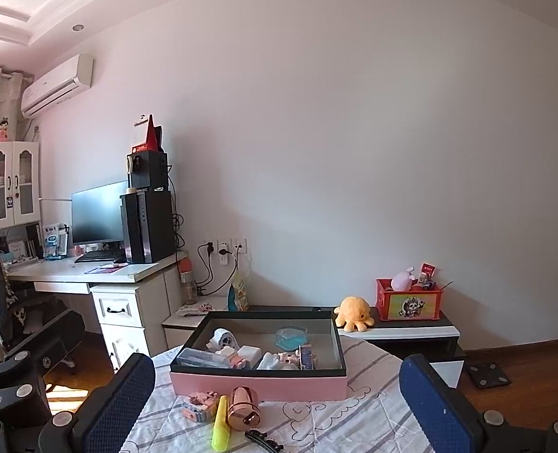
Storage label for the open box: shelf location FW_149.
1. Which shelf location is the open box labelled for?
FW_149
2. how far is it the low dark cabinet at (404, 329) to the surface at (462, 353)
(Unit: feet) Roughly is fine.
That's roughly 1 foot.
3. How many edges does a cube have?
Twelve edges
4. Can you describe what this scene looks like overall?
It is a bright room with plain pale walls, a work desk with computer equipment on the left and an air conditioner mounted high up. In front is a surface covered with a patterned cloth, holding an open box of assorted small items with a few more lying beside it. Parts of a gripper or robot show at the lower edges.
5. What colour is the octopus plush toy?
Orange
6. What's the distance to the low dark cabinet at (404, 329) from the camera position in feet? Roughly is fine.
It's about 4 feet away.
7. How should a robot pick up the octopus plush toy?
Grip its soft rounded head gently and lift it straight up.
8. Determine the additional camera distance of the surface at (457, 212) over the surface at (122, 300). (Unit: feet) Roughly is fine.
About 1 foot further away.
